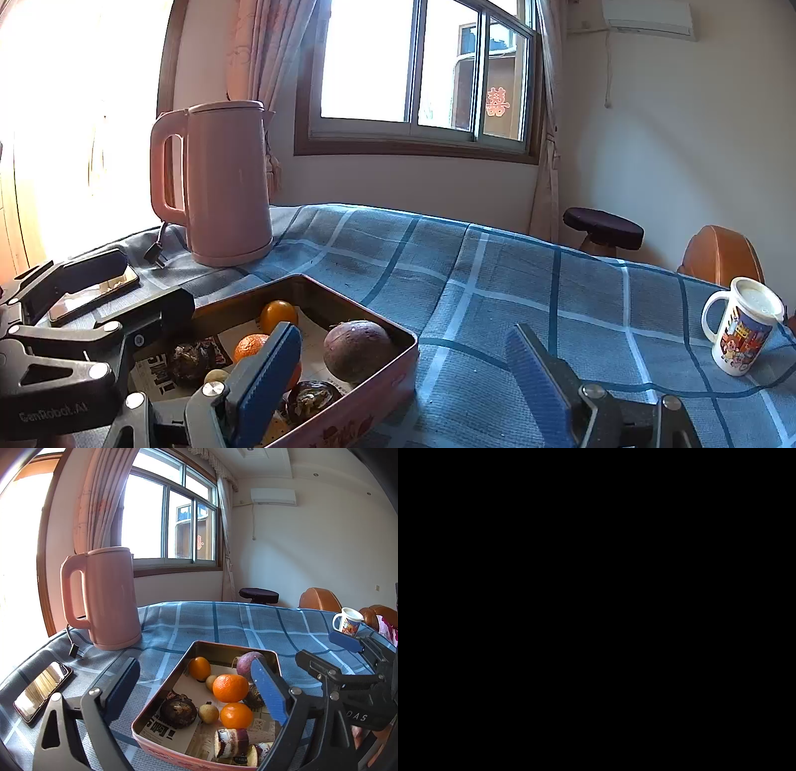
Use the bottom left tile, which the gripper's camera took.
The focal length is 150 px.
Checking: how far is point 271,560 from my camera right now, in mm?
The camera is 2131 mm from point 271,560.
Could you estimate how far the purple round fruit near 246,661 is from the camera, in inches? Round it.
8 in or so.
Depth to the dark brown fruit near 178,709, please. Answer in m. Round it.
0.14 m.
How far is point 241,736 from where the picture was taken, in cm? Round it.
I'd say 11 cm.
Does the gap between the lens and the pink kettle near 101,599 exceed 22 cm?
Yes.
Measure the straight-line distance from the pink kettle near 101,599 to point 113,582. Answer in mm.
My estimate is 43 mm.
